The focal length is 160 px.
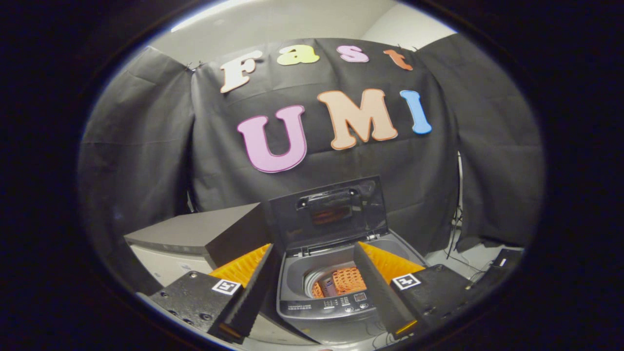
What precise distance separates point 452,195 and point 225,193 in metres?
1.260

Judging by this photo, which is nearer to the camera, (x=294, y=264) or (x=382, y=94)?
(x=294, y=264)

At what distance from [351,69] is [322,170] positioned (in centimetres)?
63.3

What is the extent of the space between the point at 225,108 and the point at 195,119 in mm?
204

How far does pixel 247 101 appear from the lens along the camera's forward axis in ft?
1.978

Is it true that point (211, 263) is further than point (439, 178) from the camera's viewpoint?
No

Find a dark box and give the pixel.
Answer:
(204, 234)

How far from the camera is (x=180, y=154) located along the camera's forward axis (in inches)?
20.94

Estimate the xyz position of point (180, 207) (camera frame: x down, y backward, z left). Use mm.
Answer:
(131, -506, 599)

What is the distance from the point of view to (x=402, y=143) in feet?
2.182

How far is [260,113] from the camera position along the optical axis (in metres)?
0.612

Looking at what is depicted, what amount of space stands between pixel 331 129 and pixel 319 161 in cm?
16.0

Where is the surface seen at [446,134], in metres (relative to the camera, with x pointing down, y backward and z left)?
(-0.327, -0.680, -0.791)

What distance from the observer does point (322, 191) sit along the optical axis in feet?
1.485

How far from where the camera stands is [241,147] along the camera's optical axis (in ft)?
2.100

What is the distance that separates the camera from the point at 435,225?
71.6 centimetres

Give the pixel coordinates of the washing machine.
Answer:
(336, 304)

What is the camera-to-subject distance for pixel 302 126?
619 mm

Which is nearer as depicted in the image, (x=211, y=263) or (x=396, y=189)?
(x=211, y=263)
